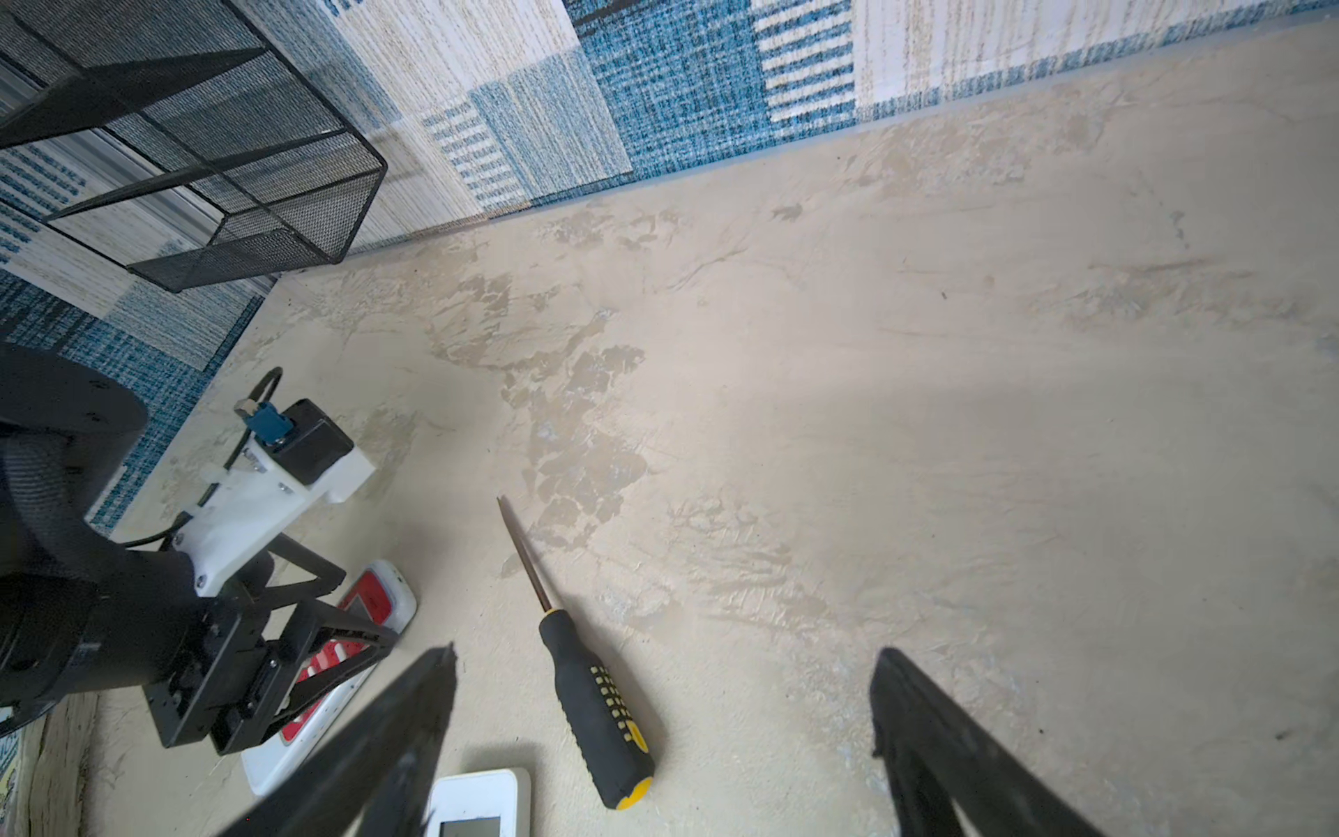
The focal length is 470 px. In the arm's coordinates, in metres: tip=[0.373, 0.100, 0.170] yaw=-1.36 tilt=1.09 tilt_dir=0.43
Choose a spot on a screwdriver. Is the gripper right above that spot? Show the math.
Screwdriver: at (611, 742)
Where the gripper would land: (786, 716)
Gap right in the image ≈ -0.076 m
Gap up in the image ≈ -0.009 m
Image right, in the arm's axes = (cos(yaw), sin(yaw)) = (cos(-1.36), sin(-1.36)) = (0.209, -0.978)
Image up, in the arm's axes = (-sin(yaw), cos(yaw)) = (0.978, 0.209)
Move = gap right × image right + gap up × image up = -0.076 × (0.209, -0.978) + (-0.009) × (0.978, 0.209) = (-0.025, 0.072) m
Target = tip + move = (0.373, 0.100) + (-0.025, 0.072) = (0.348, 0.172) m
Length of the move = √((-0.025)² + 0.072²) = 0.076 m
Lined up (within 0.02 m)? 0.076 ≥ 0.02, so no
